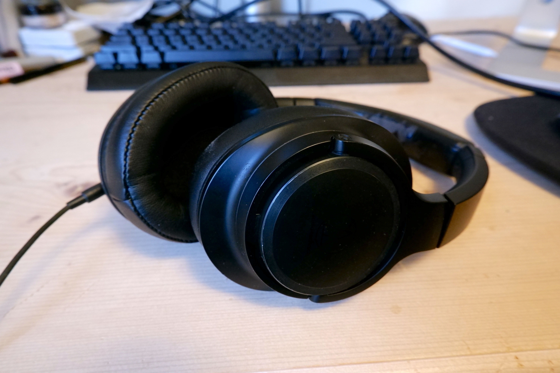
Q: Which one is less deep in the scene, the over-ear headphone ear cup at x=173, y=141 or the padded headband?
A: The over-ear headphone ear cup
Q: So how long's the over-ear headphone ear cup at x=173, y=141?
A: 97 mm
Q: So how long's the mechanical keyboard?
A: 308 mm
Q: Looking at this photo, what's the depth of the mechanical keyboard?
A: 401 mm
